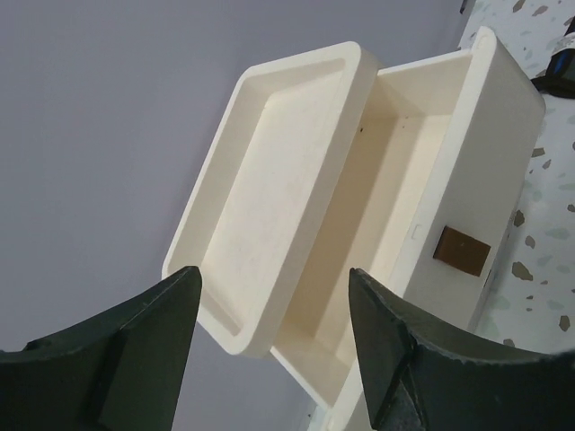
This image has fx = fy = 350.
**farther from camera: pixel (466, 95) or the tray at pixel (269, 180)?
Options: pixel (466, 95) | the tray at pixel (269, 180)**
the tray at pixel (269, 180)

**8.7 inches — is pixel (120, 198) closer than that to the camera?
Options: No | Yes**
No

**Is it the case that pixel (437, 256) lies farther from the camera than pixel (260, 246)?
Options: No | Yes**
No

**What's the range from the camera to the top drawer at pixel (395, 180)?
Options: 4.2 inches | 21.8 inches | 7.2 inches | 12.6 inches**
12.6 inches

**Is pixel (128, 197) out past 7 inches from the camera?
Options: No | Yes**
Yes

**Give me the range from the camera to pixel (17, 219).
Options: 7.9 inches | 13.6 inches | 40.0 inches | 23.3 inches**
13.6 inches

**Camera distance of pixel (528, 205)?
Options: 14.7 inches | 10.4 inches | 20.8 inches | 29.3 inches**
14.7 inches

